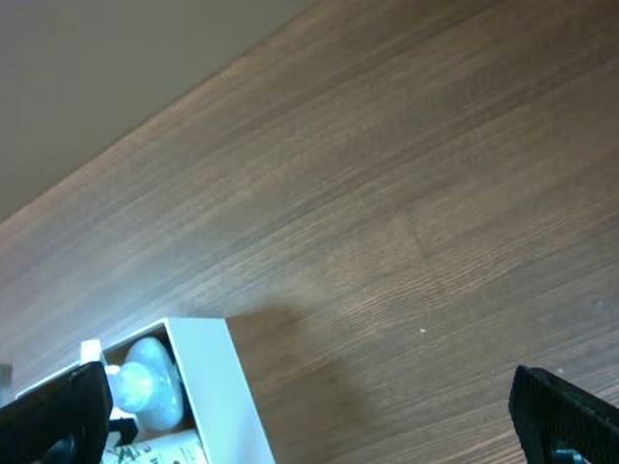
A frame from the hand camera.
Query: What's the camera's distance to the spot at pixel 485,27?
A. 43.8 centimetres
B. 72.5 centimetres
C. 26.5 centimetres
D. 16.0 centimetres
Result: A
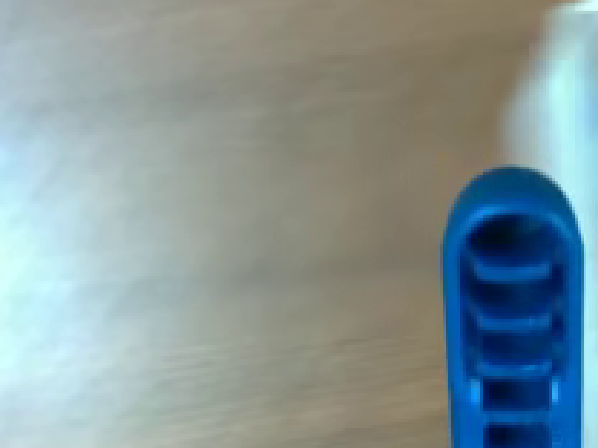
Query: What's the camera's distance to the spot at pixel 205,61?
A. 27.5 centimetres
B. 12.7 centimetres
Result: A
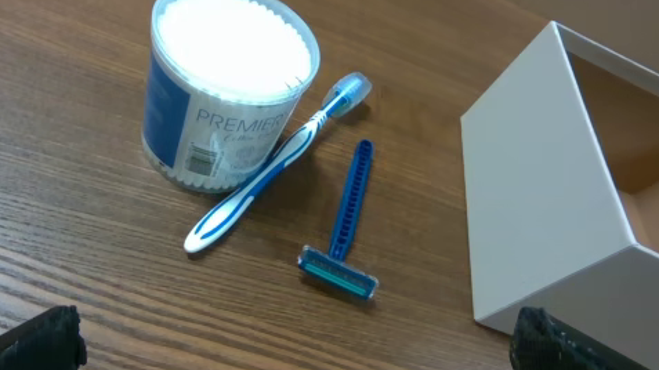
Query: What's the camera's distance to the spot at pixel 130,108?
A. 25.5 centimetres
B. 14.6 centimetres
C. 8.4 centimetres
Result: A
